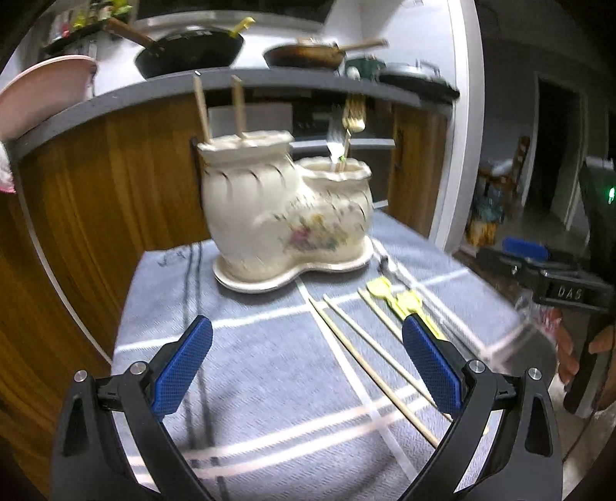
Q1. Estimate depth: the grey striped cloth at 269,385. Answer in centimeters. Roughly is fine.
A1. 16 centimeters or so.

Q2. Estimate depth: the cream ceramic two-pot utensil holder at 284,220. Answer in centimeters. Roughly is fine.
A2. 20 centimeters or so.

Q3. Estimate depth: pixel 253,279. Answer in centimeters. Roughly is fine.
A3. 23 centimeters or so.

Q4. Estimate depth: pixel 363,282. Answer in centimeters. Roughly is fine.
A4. 26 centimeters or so.

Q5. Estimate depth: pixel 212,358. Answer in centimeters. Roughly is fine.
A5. 17 centimeters or so.

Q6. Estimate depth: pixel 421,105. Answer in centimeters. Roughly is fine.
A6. 67 centimeters or so.

